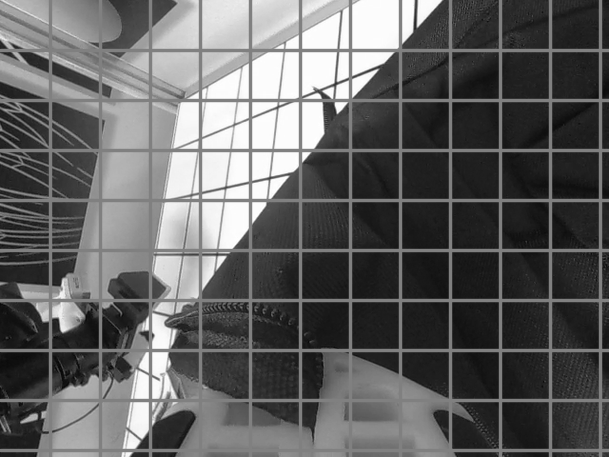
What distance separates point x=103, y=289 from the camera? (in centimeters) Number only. 66.9
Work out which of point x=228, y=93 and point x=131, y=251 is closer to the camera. point x=228, y=93
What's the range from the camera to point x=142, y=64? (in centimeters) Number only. 68.1
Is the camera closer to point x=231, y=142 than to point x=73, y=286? nope
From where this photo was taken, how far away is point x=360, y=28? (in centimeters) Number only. 42.6
